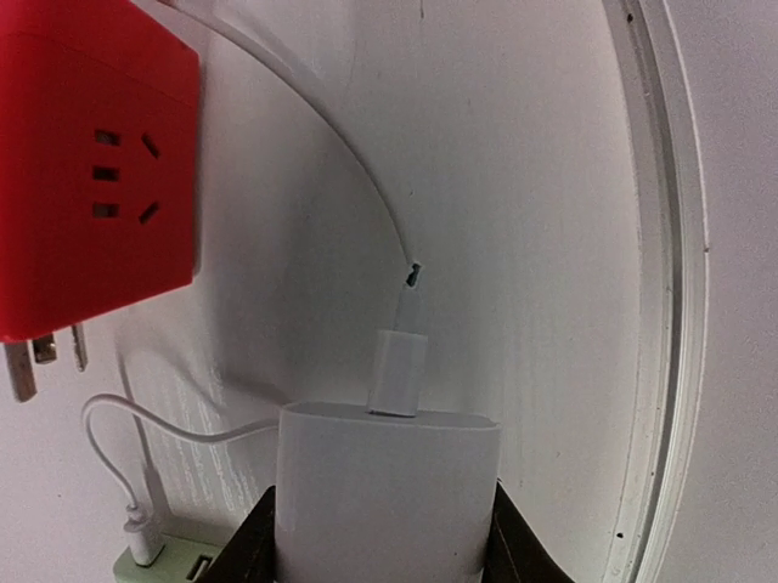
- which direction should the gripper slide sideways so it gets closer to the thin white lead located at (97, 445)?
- left
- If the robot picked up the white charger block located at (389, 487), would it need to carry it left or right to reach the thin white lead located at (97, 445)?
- left
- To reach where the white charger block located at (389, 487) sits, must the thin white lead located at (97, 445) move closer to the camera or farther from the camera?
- closer
